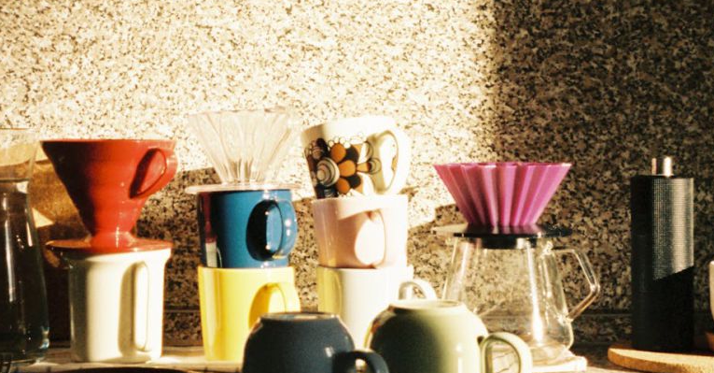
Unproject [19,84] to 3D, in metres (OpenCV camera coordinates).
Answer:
(-0.43, -0.13, 1.22)

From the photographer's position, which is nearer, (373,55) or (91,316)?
(91,316)

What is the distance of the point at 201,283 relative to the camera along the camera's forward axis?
107 centimetres

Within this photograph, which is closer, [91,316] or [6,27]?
[91,316]

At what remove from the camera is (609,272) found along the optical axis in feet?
4.10

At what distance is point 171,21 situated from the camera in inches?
48.3

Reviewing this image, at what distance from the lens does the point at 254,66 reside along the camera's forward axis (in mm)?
1228

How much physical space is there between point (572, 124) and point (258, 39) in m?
0.42

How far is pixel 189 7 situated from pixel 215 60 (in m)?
0.07

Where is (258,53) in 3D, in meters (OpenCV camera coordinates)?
(-0.13, -0.17, 1.23)

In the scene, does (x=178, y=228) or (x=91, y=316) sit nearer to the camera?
(x=91, y=316)

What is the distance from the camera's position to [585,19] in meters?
1.24

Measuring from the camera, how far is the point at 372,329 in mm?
873

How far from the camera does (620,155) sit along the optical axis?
125 centimetres

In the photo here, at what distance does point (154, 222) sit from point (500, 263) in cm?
45

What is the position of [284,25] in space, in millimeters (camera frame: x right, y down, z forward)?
(-93, -205, 1228)

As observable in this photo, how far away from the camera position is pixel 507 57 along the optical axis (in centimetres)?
124

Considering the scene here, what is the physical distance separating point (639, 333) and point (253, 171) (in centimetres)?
49

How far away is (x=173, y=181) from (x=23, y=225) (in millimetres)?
217

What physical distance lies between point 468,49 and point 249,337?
57 cm

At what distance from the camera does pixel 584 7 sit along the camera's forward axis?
1.24m
